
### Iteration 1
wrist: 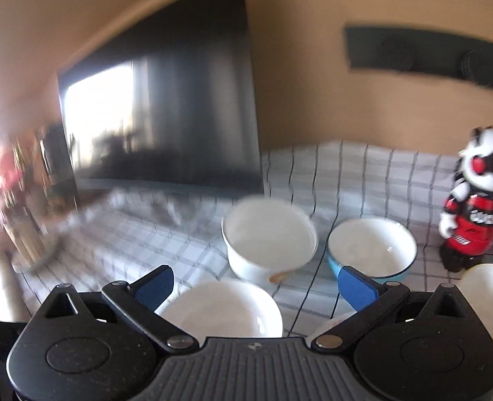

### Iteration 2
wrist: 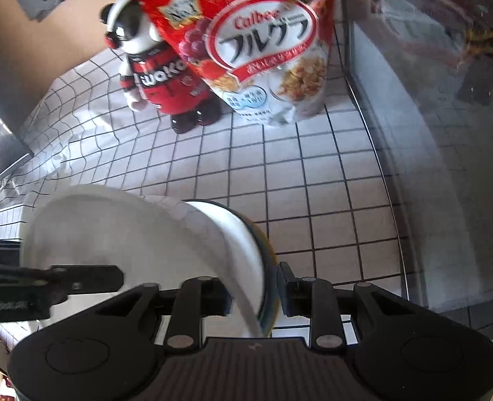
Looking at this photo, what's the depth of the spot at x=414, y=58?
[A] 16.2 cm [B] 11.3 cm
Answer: [A]
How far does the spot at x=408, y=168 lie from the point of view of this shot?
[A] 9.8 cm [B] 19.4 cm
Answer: [B]
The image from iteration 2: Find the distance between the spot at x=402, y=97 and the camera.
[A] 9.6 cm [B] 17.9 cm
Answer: [B]
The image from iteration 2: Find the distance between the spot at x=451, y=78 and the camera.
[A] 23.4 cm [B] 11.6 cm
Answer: [B]
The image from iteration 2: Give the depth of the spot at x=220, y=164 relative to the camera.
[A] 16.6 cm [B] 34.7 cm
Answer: [B]
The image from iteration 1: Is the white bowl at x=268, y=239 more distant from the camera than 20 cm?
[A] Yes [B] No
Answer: [A]
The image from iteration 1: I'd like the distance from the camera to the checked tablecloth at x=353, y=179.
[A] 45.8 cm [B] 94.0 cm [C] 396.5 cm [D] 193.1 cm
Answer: [A]
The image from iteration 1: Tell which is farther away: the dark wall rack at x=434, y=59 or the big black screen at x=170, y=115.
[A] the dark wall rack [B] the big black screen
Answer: [B]
